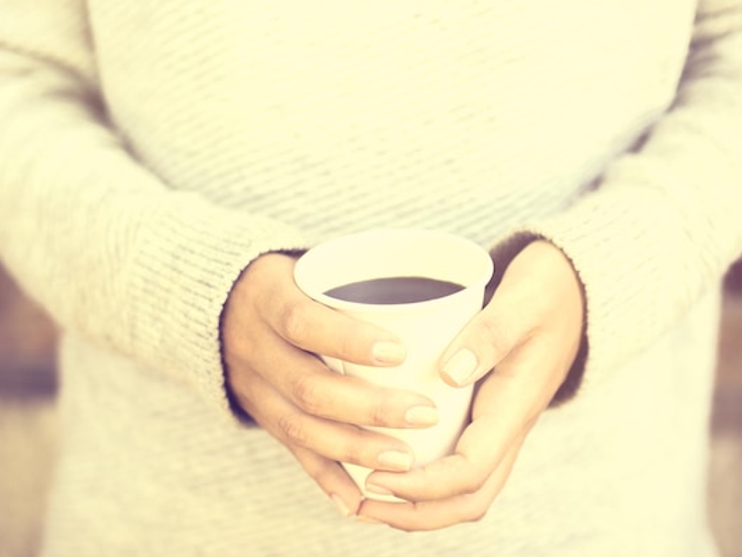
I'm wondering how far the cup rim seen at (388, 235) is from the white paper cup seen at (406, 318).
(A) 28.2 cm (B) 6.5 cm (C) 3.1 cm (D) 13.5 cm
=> (B)
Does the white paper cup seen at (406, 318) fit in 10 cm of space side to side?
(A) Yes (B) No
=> (A)
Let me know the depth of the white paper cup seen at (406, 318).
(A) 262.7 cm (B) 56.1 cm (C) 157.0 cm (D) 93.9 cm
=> (B)
